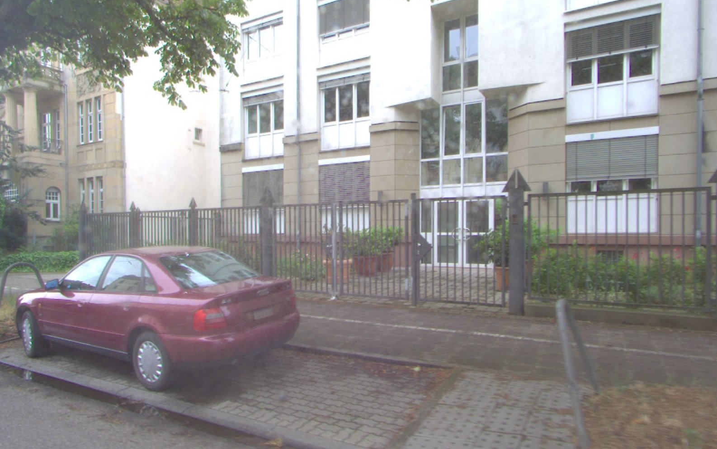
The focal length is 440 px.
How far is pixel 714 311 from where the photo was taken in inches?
249

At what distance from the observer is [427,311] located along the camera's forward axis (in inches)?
316

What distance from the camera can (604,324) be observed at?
264 inches

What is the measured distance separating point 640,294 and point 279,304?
17.8 feet

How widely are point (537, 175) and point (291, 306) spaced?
9.91 meters

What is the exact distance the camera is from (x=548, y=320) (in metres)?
7.08

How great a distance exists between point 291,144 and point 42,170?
14.1 meters

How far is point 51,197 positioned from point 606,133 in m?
30.4

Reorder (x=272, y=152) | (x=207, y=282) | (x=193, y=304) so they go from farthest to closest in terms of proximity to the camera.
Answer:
(x=272, y=152), (x=207, y=282), (x=193, y=304)

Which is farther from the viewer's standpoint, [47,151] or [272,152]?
[47,151]

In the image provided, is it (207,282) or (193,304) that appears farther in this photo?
(207,282)

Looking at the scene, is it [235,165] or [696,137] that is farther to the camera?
[235,165]

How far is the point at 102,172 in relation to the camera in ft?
75.4

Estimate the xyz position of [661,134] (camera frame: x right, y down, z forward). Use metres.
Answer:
(7.68, -2.18, 11.50)

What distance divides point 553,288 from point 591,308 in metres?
0.70

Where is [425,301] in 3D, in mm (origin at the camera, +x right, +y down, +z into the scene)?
(1241, 1368, 8253)

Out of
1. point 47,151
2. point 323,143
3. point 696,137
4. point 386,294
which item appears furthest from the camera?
point 47,151

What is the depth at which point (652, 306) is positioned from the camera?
7.99 m

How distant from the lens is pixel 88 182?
2366 cm

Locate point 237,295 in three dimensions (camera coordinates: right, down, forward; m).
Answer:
(-1.24, 0.70, 4.49)

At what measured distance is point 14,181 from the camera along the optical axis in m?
24.0

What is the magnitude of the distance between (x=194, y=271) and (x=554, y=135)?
34.8ft

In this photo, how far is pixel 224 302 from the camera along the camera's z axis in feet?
14.3
